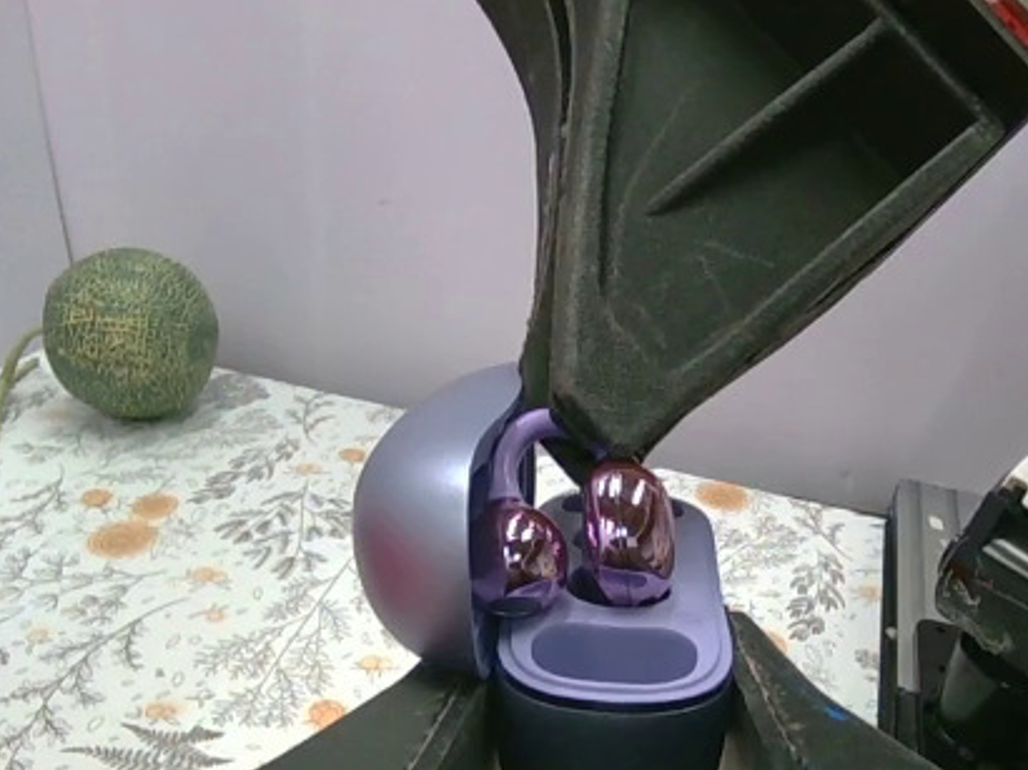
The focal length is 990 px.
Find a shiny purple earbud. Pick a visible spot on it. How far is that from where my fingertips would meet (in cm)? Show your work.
Where the fingertips would meet: at (615, 627), depth ≈ 14.9 cm
Shiny purple earbud: at (630, 555), depth ≈ 11.5 cm
Forward = object depth − fingertip depth = 11.5 − 14.9 = -3.4 cm
Right of the fingertips ≈ 0.2 cm
Down from the fingertips ≈ -1.2 cm
Total distance = √(forward² + right² + down²) = √((-3.4)² + 0.2² + (-1.2)²) = 3.6 cm
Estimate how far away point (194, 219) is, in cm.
82.0
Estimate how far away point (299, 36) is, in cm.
72.6
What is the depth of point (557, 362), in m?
0.12
